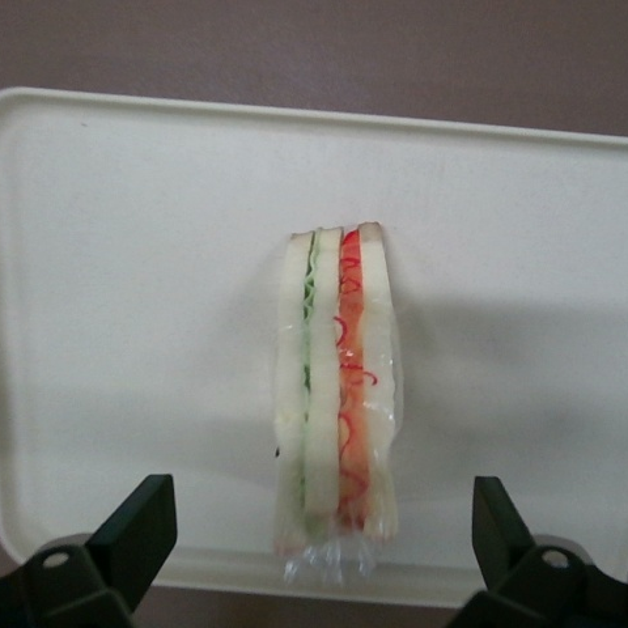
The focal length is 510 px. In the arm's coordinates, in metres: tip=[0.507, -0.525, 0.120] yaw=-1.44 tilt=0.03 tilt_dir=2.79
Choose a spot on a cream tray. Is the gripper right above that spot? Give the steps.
Cream tray: pixel (572, 327)
Spot straight below the gripper: (334, 446)
Offset right in the image ≈ 0.120 m
Offset up in the image ≈ 0.027 m
Image right, in the arm's axes = (cos(yaw), sin(yaw)) = (cos(-1.44), sin(-1.44)) = (0.130, -0.991)
Image up, in the arm's axes = (-sin(yaw), cos(yaw)) = (0.991, 0.130)
Move = offset right × image right + offset up × image up = 0.120 × (0.130, -0.991) + 0.027 × (0.991, 0.130) = (0.042, -0.115) m
Target = tip + move = (0.507, -0.525) + (0.042, -0.115) = (0.549, -0.640) m
Length of the move = √(0.042² + (-0.115)²) = 0.122 m
Lined up (within 0.02 m)? 0.122 ≥ 0.02, so no
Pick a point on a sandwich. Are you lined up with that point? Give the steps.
Sandwich: pixel (335, 393)
Spot straight below the gripper: (334, 446)
Offset right in the image ≈ 0.000 m
Offset up in the image ≈ 0.016 m
Image right, in the arm's axes = (cos(yaw), sin(yaw)) = (cos(-1.44), sin(-1.44)) = (0.130, -0.991)
Image up, in the arm's axes = (-sin(yaw), cos(yaw)) = (0.991, 0.130)
Move = offset right × image right + offset up × image up = 0.000 × (0.130, -0.991) + 0.016 × (0.991, 0.130) = (0.016, 0.002) m
Target = tip + move = (0.507, -0.525) + (0.016, 0.002) = (0.523, -0.523) m
Length of the move = √(0.016² + 0.002²) = 0.016 m
Lined up (within 0.02 m)? 0.016 < 0.02, so yes
